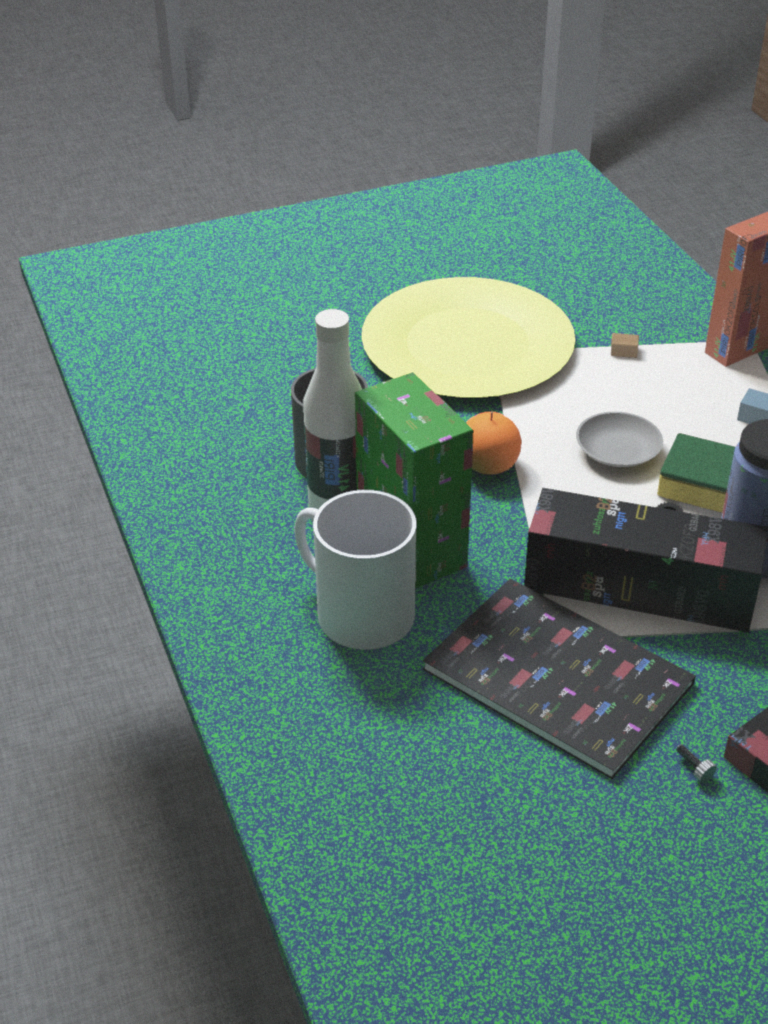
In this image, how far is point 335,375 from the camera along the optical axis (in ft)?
4.362

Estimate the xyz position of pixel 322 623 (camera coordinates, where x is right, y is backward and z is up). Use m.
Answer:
(-0.056, -1.326, -0.102)

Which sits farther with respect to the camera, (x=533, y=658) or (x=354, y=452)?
(x=354, y=452)

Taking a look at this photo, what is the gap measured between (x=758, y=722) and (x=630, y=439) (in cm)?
41.7

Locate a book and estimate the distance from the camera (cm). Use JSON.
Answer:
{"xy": [560, 676], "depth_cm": 127.1}

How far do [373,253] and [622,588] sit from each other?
686mm

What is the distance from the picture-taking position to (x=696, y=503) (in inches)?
57.24

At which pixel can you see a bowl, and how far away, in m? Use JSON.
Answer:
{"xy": [619, 438], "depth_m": 1.536}

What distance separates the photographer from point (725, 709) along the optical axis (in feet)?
4.124

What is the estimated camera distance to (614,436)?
153.9 cm

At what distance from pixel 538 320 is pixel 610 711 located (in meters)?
0.605

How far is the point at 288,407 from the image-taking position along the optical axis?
159.1 cm

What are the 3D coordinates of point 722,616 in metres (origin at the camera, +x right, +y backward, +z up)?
(0.309, -1.319, -0.095)

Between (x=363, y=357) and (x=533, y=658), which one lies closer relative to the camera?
(x=533, y=658)

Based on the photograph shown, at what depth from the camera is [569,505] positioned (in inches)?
53.00

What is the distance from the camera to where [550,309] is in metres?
1.709

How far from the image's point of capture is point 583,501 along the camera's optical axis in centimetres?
135.1

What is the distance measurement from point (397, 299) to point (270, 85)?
7.746 feet

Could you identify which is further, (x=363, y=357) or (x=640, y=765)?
(x=363, y=357)
